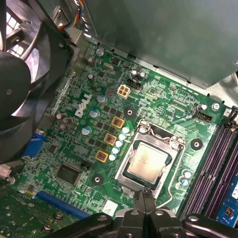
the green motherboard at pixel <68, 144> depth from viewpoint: 205 mm.
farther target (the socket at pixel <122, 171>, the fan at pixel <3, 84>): The socket.
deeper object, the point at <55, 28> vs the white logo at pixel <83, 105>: The white logo at pixel <83, 105>.
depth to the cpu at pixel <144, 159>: 191 mm.
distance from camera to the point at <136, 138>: 195 mm.
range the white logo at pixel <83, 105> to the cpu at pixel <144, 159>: 83 mm.
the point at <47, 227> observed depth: 151 mm.
